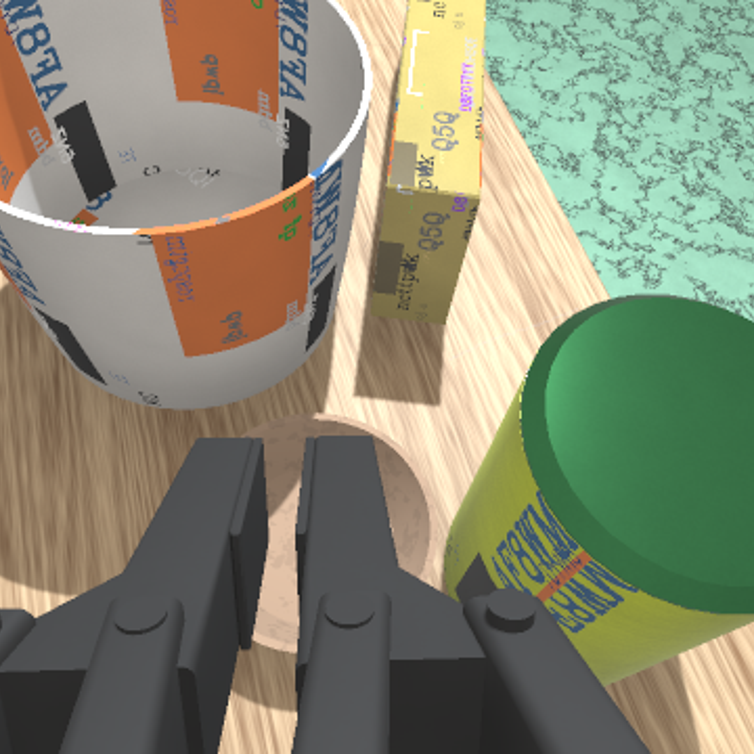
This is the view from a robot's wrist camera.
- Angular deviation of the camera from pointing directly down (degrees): 31
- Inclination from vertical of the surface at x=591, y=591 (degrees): 0
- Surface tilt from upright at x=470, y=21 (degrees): 90
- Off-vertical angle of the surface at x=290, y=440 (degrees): 27
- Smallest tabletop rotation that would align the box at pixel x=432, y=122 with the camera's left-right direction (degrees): 85
